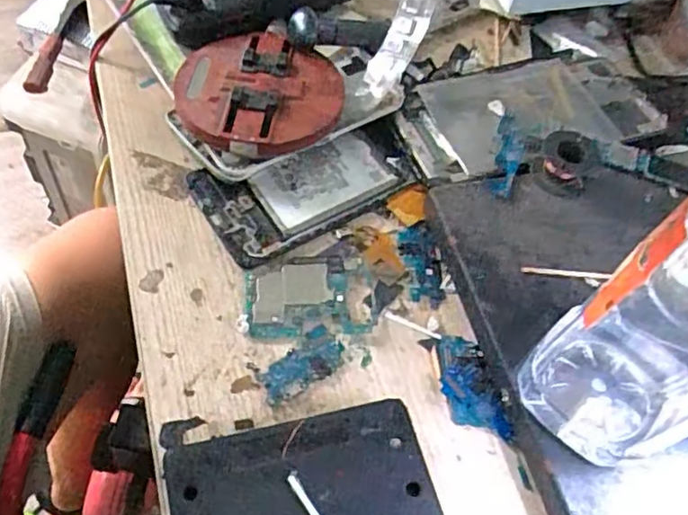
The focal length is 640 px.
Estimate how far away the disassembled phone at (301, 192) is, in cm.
36.3
